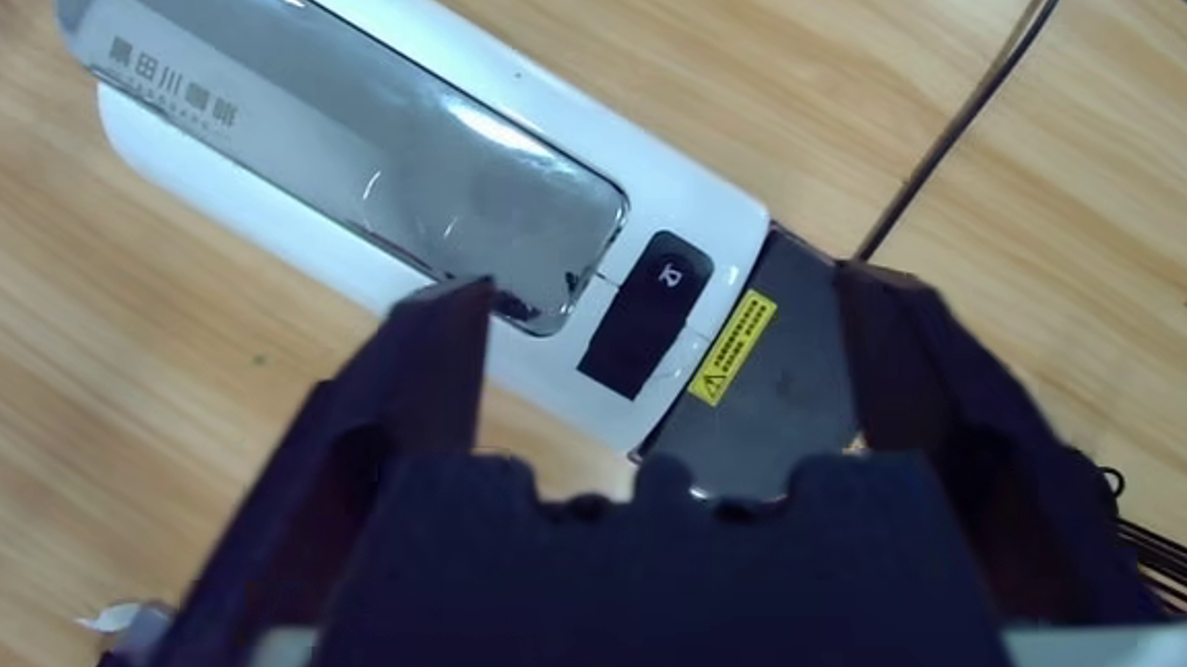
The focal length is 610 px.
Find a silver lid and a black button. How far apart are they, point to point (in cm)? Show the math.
Silver lid: pixel (354, 118), depth ≈ 17.1 cm
Black button: pixel (651, 304), depth ≈ 17.4 cm
Offset across the image ≈ 9.8 cm
Depth offset = 17.4 - 17.1 = 0.3 cm
Straight-line distance = √(offset across the image² + depth offset²) = √(9.8² + 0.3²) = 9.8 cm
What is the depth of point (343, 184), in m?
0.171
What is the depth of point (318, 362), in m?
0.388
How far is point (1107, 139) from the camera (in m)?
0.407
